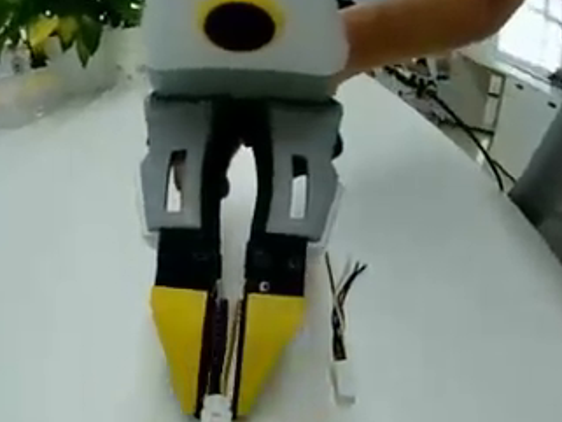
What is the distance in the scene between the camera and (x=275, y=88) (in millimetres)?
149

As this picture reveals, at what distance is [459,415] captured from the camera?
5.34 inches

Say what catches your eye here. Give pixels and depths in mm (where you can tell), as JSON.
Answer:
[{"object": "mating connector", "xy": [214, 410], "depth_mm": 120}, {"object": "loose spare cable", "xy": [338, 331]}]

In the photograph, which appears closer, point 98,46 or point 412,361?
point 412,361

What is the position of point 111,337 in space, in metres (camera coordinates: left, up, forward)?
(0.083, -0.060, 0.159)

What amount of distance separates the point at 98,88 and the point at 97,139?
26.9cm

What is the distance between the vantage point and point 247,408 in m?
0.122

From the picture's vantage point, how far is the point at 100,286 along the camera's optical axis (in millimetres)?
188

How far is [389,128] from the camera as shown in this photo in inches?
18.19

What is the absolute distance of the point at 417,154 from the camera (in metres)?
0.394

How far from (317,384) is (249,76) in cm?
13.1

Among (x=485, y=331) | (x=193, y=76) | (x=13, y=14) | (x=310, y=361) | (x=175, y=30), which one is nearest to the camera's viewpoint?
(x=175, y=30)

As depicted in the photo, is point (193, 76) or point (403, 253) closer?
point (193, 76)

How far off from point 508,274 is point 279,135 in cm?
19.5

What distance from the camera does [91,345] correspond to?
0.153 m

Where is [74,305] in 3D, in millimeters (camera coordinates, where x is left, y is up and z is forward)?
(112, -49, 174)

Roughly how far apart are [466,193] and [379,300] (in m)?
0.193

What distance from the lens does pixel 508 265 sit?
0.236 m
